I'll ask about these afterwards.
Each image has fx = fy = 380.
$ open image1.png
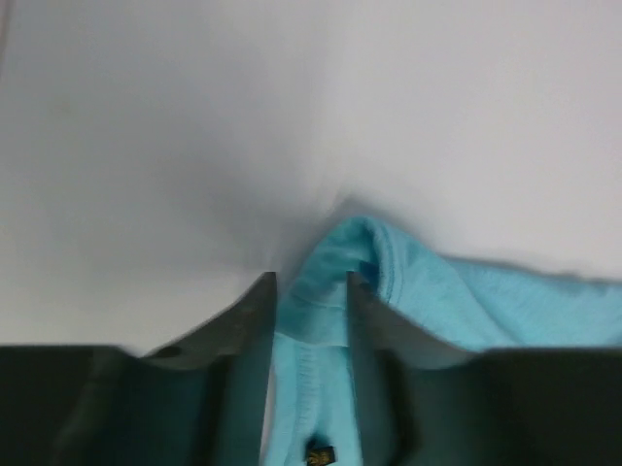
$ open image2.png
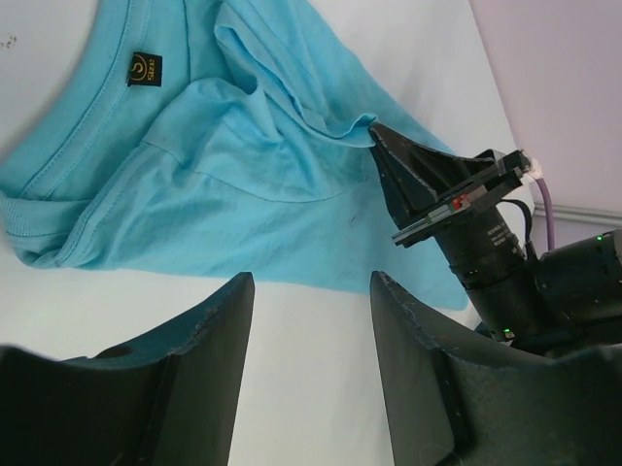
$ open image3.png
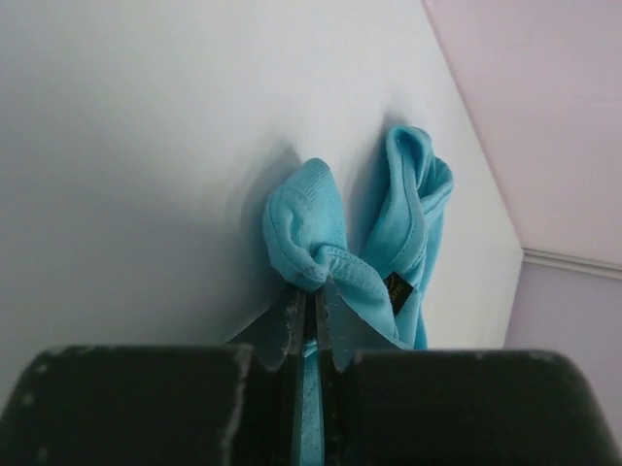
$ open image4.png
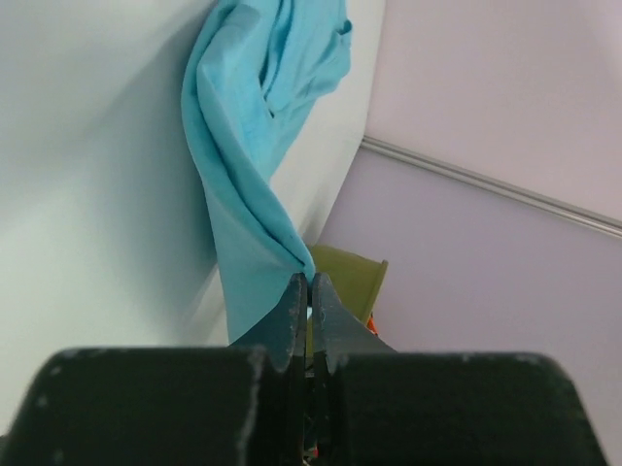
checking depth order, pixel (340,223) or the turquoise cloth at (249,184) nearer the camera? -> turquoise cloth at (249,184)
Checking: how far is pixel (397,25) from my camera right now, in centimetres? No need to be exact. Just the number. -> 72
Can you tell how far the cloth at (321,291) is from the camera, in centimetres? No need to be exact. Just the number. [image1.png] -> 16
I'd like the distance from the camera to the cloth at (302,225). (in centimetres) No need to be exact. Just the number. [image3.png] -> 12
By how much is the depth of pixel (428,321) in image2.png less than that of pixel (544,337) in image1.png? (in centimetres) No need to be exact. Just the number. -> 13
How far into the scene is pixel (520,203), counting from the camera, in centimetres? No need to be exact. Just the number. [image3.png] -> 52
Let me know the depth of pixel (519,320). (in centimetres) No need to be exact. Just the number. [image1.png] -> 21
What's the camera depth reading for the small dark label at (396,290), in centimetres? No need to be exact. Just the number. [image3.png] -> 18
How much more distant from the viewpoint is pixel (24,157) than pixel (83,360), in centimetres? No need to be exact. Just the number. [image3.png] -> 4
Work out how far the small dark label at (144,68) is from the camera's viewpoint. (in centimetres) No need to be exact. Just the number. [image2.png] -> 20
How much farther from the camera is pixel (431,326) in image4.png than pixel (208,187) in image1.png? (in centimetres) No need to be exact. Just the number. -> 78
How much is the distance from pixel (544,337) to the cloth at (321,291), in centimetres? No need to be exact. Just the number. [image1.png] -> 15
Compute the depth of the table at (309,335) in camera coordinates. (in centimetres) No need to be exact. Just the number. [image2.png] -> 36
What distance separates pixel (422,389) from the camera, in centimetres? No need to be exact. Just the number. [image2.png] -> 8
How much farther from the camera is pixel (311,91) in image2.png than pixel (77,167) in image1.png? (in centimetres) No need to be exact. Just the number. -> 17
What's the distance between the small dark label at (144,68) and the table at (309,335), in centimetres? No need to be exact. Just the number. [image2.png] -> 26
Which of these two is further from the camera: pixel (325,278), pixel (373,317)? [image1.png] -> pixel (325,278)
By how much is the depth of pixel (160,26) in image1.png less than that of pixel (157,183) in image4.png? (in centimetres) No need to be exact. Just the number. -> 10
